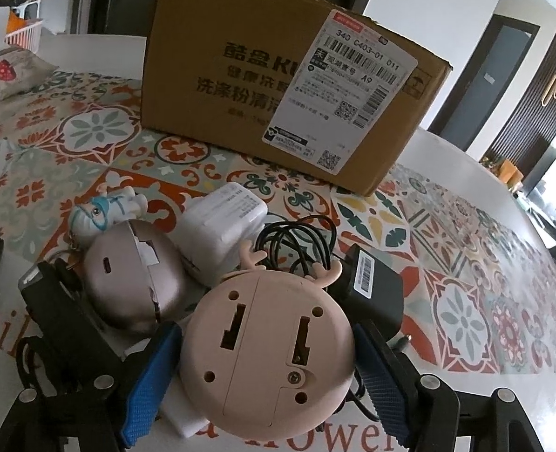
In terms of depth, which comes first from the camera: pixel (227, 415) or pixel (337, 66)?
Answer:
pixel (227, 415)
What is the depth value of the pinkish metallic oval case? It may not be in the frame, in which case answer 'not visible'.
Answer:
4 inches
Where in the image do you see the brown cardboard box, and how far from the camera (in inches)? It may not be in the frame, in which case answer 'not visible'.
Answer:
(276, 82), 8 inches
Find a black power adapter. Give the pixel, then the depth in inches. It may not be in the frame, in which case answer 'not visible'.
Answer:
(372, 290), 6 inches
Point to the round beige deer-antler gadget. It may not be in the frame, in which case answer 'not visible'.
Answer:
(267, 350)
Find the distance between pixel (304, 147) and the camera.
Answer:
9 inches
